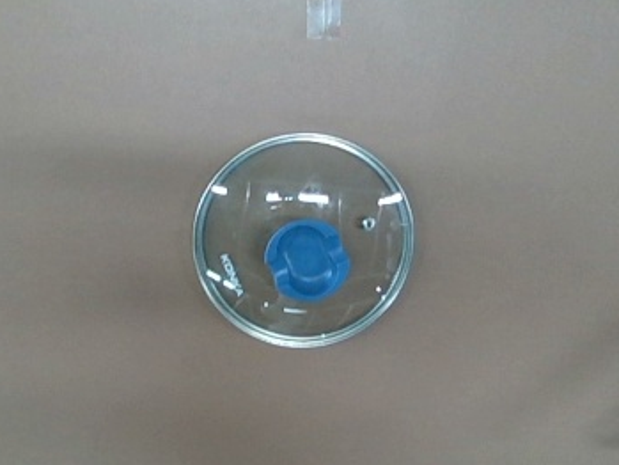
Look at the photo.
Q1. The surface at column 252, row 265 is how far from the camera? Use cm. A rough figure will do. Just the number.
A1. 54

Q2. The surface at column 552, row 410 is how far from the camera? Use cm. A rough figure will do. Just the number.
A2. 60

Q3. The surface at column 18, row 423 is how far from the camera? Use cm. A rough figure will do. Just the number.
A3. 57

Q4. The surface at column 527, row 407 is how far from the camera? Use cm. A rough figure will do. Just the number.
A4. 59

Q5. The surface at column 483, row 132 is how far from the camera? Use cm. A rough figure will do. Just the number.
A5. 53

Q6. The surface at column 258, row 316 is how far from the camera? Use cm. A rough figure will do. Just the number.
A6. 55

